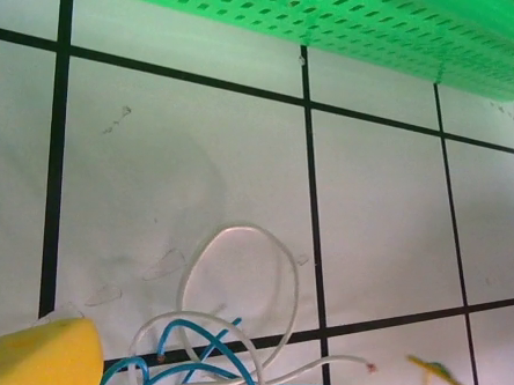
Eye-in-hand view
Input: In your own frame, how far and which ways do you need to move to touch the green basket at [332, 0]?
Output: 0 inches to the right, then 2 inches up, then 4 inches forward.
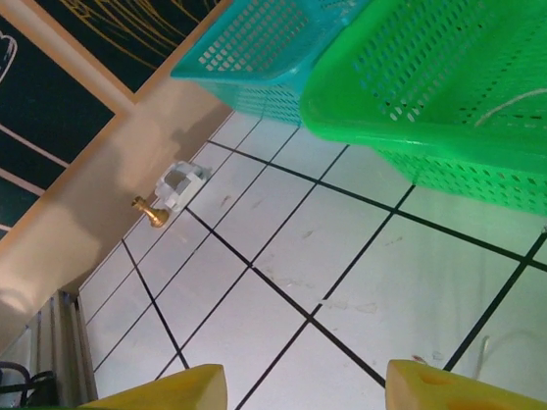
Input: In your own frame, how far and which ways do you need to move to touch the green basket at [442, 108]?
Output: 4 inches to the right, then 1 inch up, then 10 inches forward.
